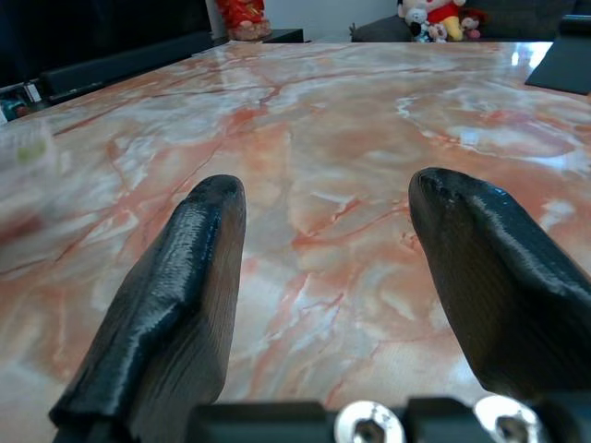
**Work out how far point (321,316) is from the camera's viewpoint. Round it.**
0.19 meters.

**Along the viewing direction, how far away is point (358,147)? Round it.**
0.34 meters.

**How far into the scene is point (436,88), counting from the camera? Round it.**
0.45 meters.

**In this picture, how far from the camera is point (547,108)? Round it.**
0.36 meters.

**Tell me the distance from the viewpoint to point (308,215). Round it.**
0.26 meters.

